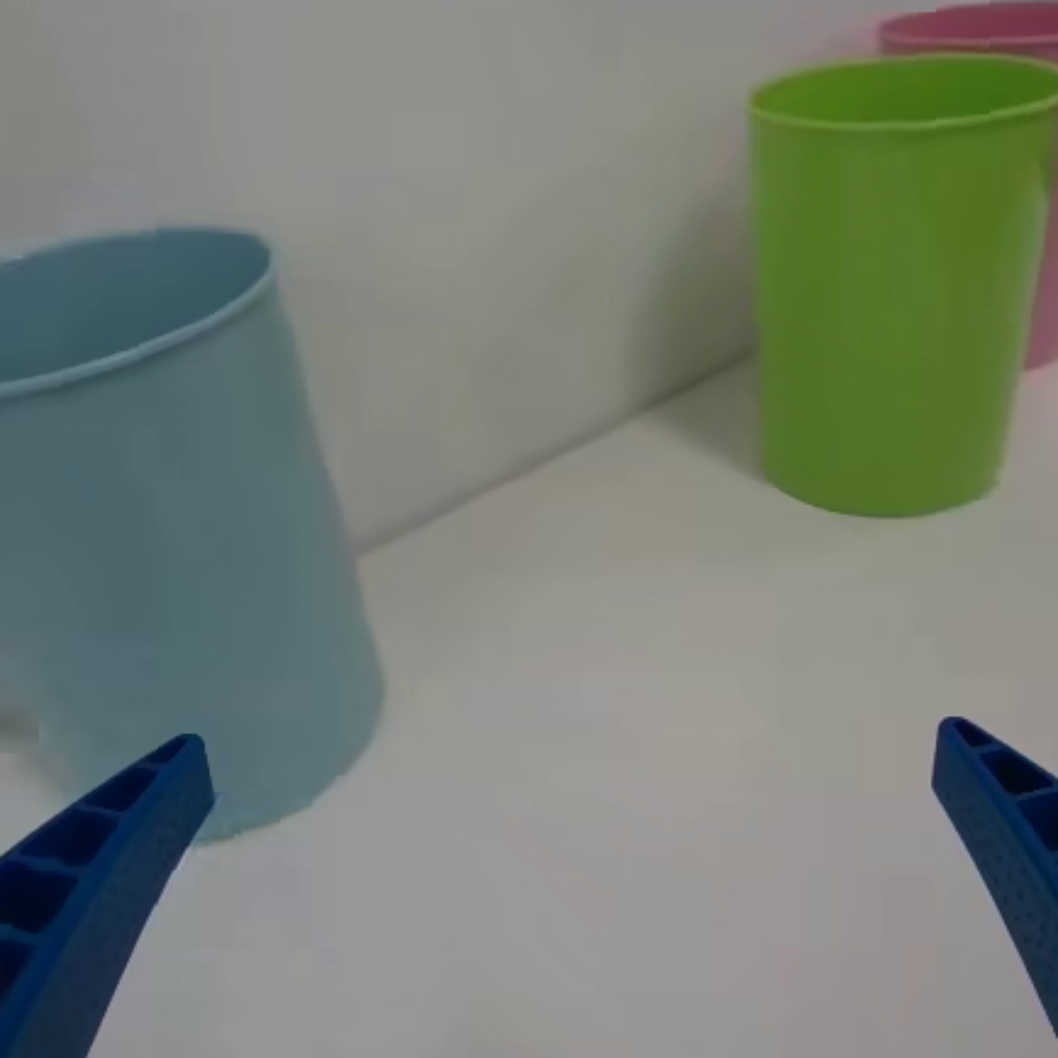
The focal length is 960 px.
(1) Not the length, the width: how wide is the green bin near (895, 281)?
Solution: Around 14.8 cm
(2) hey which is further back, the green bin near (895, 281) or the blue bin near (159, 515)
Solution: The green bin
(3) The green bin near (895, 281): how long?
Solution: Around 27.1 cm
